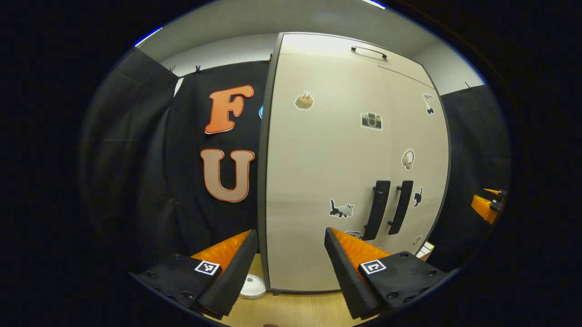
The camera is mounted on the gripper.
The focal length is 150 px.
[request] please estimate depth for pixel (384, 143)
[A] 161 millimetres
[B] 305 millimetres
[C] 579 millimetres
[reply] B
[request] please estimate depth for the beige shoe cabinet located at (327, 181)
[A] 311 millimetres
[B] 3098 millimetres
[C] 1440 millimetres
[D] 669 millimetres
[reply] A
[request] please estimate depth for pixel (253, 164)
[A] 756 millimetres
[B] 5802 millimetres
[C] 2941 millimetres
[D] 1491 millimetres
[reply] A
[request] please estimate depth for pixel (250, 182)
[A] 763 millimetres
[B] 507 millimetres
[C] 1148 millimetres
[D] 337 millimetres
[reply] A
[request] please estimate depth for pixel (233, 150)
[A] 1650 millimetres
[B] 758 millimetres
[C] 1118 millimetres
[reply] B
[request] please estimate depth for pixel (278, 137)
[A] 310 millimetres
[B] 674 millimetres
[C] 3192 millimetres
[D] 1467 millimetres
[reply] A
